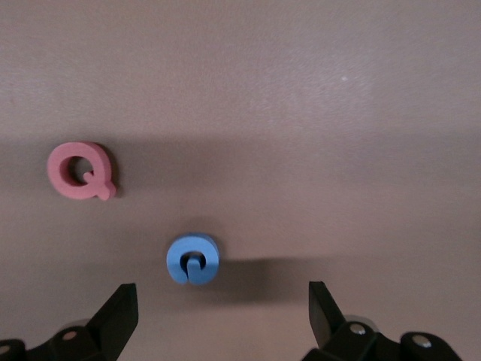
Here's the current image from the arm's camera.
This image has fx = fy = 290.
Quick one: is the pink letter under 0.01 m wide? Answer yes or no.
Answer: No.
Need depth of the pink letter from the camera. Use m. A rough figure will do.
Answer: 0.16 m.
